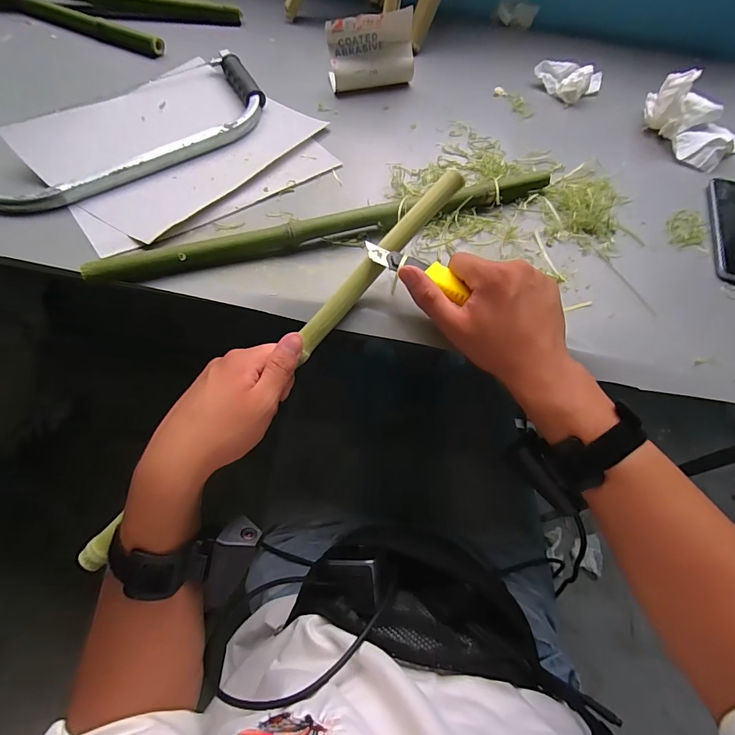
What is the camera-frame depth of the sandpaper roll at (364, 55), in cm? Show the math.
Edges: (328, 49), (412, 49)
True size across the view ~ 10.8 cm
Apparent size = 412 - 328 = 84 px
Focal length ~ 410 px
Depth = focal length * true size / apparent size = 410 * 10.8 / 84 = 52.7 cm
